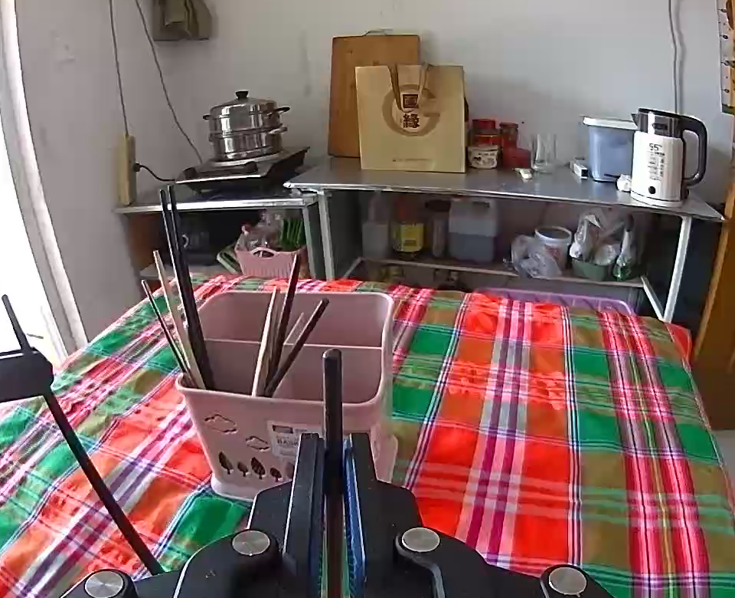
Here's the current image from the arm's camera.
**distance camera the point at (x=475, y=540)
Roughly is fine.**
It's 30 cm away.

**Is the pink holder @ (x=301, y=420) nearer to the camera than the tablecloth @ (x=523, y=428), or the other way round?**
The closer one is the pink holder.

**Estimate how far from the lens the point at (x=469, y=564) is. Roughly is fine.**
7 cm.

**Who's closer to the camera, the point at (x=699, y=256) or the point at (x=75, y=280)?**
the point at (x=699, y=256)

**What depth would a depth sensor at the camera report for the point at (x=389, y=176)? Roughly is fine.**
The point at (x=389, y=176) sits about 131 cm away.

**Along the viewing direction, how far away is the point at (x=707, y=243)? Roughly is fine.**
About 105 cm from the camera.

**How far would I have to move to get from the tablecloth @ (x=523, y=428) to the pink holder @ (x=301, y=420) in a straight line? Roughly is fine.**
About 22 cm, straight-line.

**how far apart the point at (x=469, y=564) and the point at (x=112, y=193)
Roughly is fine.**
approx 164 cm

